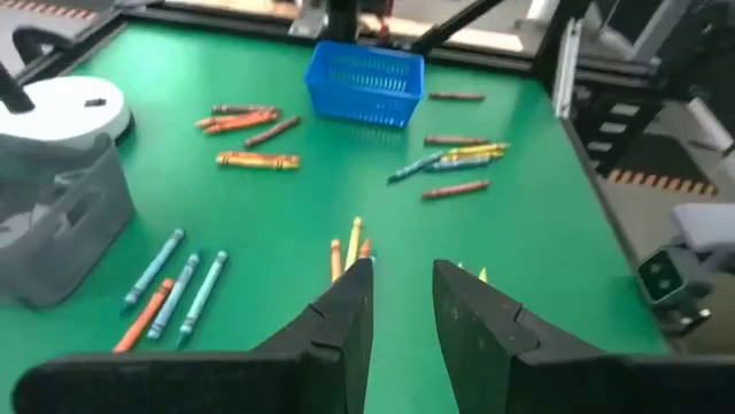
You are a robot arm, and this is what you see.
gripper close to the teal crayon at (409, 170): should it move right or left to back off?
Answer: Left.
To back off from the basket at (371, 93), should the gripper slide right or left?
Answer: Right.
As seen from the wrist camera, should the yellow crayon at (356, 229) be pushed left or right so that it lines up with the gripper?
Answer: Right.
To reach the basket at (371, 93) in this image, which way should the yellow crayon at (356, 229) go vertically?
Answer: Up.
